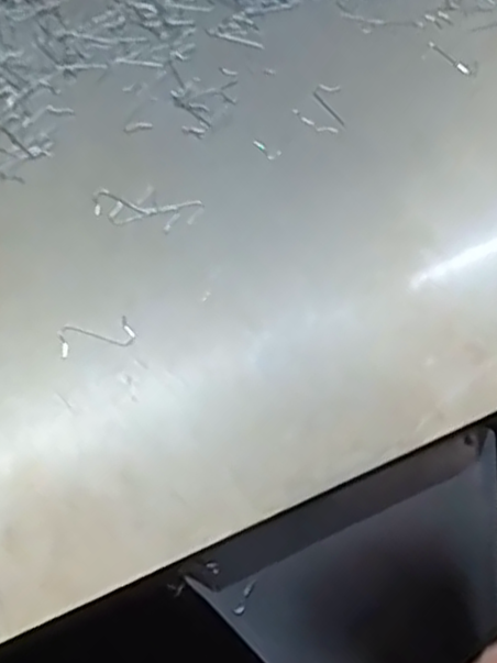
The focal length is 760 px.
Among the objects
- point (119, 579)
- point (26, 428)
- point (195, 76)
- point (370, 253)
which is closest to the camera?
point (119, 579)

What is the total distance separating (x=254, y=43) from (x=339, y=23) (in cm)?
5.3

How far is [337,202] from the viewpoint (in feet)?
1.305

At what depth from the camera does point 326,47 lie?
445mm

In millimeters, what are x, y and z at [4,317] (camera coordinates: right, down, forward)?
(-119, -7, 371)

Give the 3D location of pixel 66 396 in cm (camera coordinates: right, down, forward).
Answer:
(-8.4, 3.0, 35.1)

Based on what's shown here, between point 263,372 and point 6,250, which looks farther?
point 6,250

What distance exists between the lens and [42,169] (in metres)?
0.414

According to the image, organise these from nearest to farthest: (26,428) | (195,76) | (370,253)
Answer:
(26,428), (370,253), (195,76)

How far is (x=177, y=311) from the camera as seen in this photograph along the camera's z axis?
37.1 cm

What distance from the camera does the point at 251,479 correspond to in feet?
1.081

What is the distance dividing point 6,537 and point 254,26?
1.045ft

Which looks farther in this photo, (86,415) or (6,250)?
(6,250)

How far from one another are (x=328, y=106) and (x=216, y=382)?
0.577 ft

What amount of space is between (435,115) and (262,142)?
96 millimetres

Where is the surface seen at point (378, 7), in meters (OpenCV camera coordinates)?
(0.079, -0.196, 0.457)

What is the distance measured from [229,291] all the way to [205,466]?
0.292 feet

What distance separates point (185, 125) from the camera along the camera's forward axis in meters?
0.424

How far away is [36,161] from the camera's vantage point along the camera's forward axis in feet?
1.367

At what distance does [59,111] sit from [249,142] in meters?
0.112

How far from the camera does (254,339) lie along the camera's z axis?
361mm

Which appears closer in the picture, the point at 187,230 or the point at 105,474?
the point at 105,474

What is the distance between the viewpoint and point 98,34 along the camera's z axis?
46.0cm
